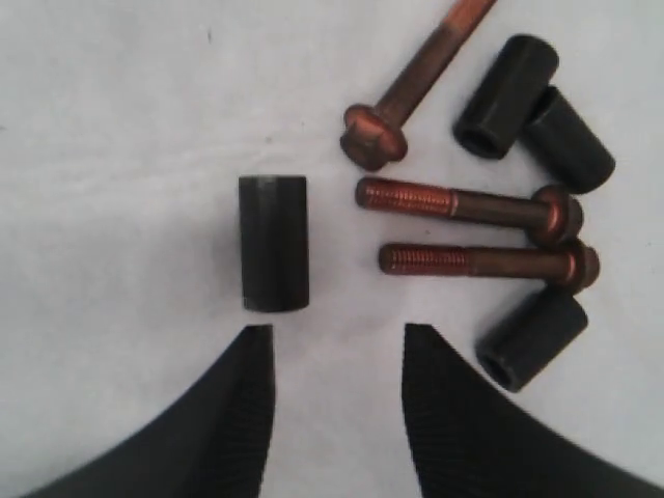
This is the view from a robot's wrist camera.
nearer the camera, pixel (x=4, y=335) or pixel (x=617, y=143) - pixel (x=4, y=335)
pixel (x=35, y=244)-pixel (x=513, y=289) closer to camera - pixel (x=35, y=244)
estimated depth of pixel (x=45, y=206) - 11.8 cm
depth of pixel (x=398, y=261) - 14.1 cm
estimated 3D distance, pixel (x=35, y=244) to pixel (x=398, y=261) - 9.0 cm
